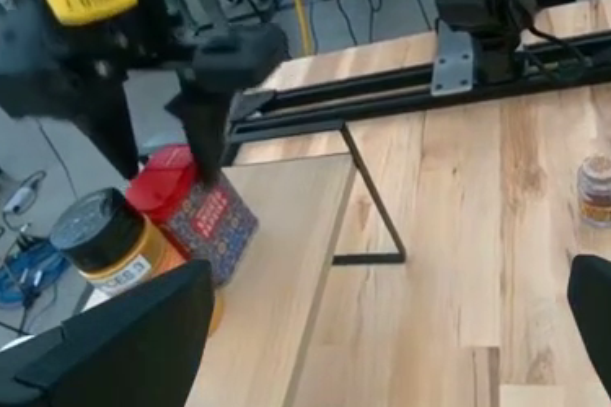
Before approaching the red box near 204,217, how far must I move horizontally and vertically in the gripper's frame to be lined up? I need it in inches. Left 4.2 inches / down 3.1 inches
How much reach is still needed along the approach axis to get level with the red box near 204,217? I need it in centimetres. Approx. 22.5 centimetres
